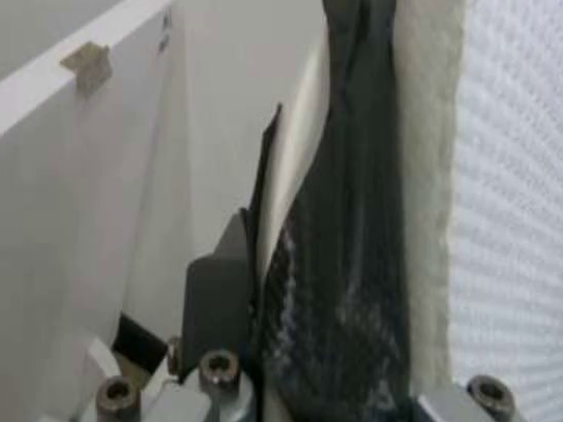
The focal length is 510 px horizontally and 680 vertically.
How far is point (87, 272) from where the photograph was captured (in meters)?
0.518

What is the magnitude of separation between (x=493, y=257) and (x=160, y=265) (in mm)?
606

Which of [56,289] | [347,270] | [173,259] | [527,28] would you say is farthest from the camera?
[173,259]

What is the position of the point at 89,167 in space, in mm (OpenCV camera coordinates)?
(-169, -29, 435)

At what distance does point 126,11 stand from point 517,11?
1.354 feet

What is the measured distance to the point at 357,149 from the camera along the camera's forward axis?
0.337ft

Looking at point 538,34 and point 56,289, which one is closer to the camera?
point 538,34

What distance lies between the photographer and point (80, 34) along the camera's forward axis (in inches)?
15.96

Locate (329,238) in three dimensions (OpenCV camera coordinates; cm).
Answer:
(0.9, 0.4, 9.9)

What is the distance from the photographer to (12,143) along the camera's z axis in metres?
0.301

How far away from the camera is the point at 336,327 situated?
9.5cm

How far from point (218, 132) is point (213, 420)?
0.518 m

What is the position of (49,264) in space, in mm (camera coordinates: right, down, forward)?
(-199, 34, 415)

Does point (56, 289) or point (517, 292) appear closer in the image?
point (517, 292)

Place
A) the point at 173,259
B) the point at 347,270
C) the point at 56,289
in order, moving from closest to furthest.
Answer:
the point at 347,270 → the point at 56,289 → the point at 173,259

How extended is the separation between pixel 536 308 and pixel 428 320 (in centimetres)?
5.5

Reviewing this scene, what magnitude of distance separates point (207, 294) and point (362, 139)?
41 mm

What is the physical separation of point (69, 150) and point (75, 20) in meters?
0.249

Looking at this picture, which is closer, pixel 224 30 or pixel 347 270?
pixel 347 270

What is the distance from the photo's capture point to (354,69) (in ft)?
0.359

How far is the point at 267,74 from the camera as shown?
556mm

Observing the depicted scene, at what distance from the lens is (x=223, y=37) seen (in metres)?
0.553

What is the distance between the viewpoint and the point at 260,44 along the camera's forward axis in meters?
0.547
